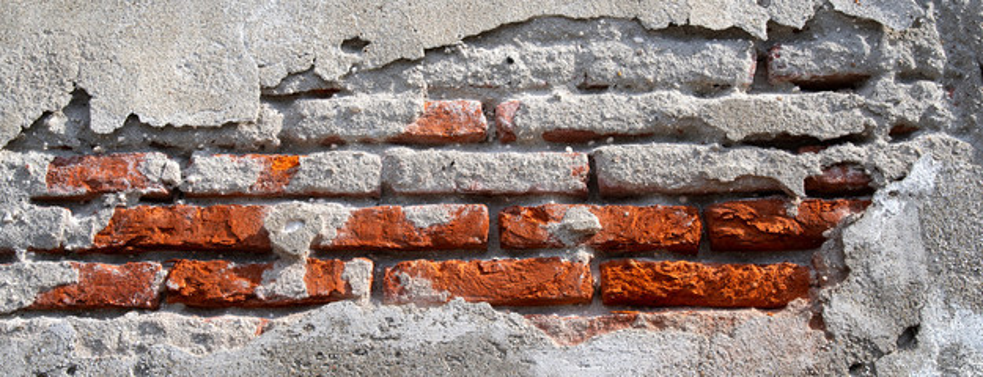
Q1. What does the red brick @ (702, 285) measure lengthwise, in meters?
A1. 0.240m.

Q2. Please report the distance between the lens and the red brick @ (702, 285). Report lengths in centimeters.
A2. 111.6cm.

